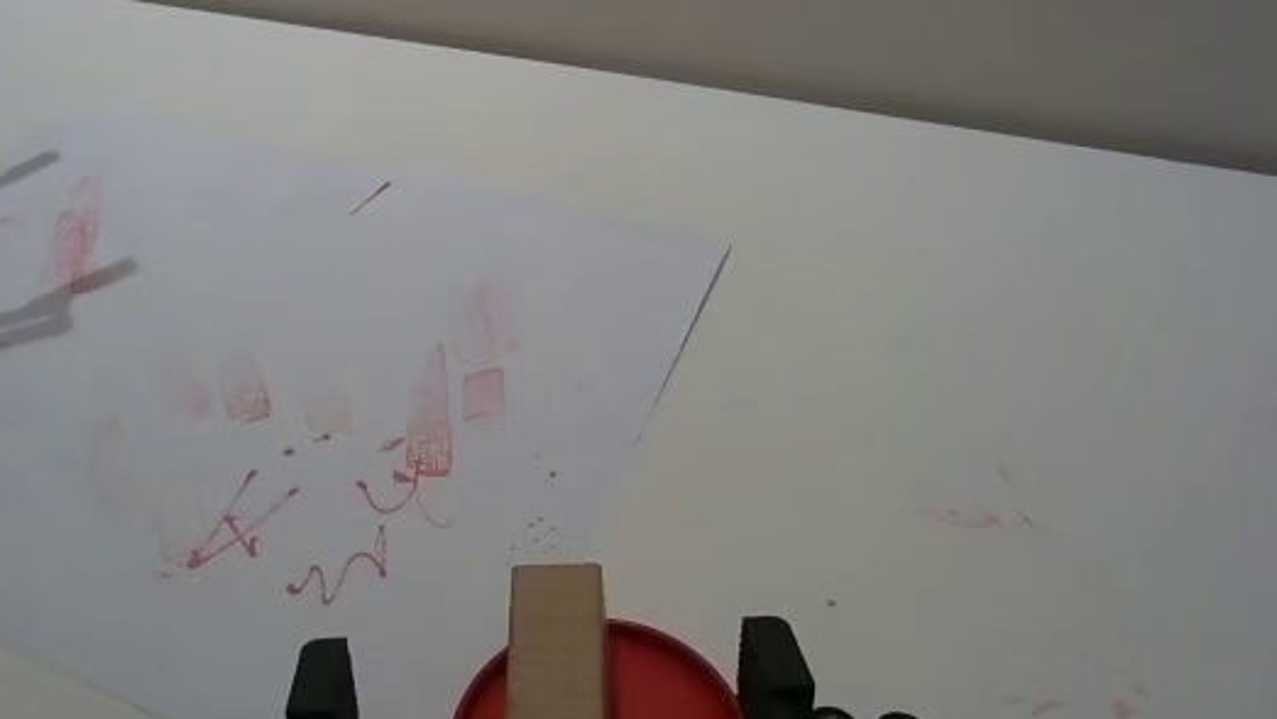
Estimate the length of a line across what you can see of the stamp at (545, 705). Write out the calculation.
Actual size ≈ 1.8 cm
Edges: (507, 705), (607, 705)
Apparent size = 607 - 507 = 100 px
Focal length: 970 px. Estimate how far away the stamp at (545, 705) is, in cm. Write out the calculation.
Distance from the camera = focal length · actual size / apparent size = 970 · 1.8 / 100 = 17.5 cm
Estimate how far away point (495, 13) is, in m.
0.423
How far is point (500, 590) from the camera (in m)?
0.245
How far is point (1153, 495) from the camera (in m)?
0.253
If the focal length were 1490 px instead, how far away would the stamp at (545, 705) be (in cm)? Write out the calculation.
Distance from the camera = focal length · actual size / apparent size = 1490 · 1.8 / 100 = 26.8 cm
